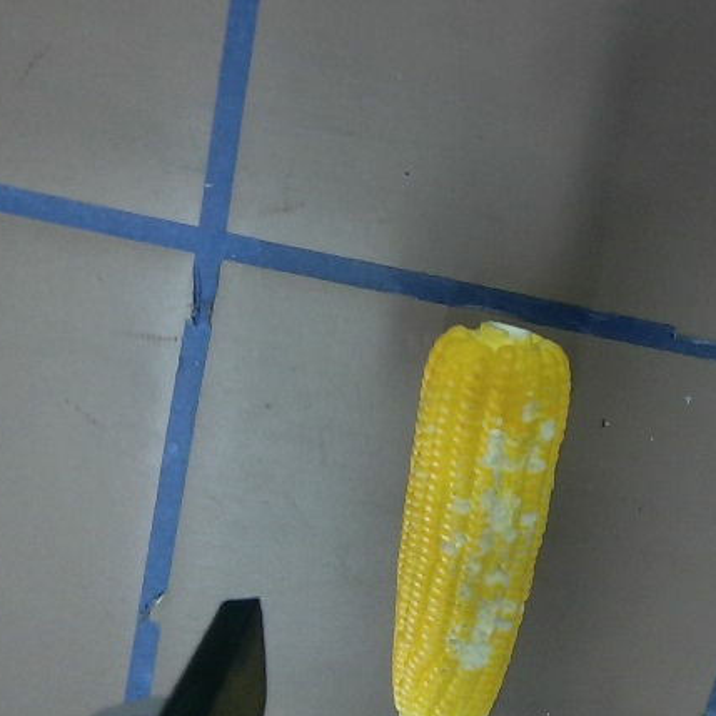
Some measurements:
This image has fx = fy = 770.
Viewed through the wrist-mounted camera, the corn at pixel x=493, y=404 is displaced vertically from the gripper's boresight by 2.5 centimetres up.
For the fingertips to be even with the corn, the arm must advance 9.2 centimetres.
